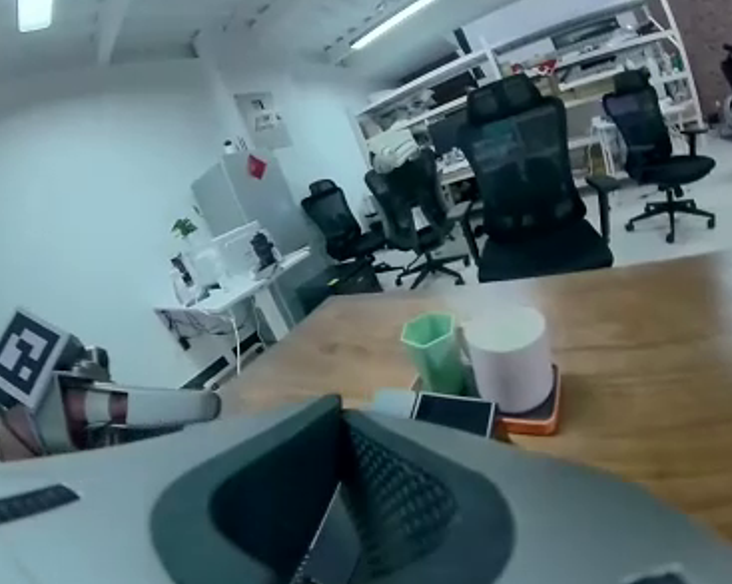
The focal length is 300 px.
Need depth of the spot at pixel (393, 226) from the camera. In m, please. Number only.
2.07
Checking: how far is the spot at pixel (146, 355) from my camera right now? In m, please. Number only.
1.74
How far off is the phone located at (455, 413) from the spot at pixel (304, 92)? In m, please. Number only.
3.55
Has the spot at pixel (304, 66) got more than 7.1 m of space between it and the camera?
No
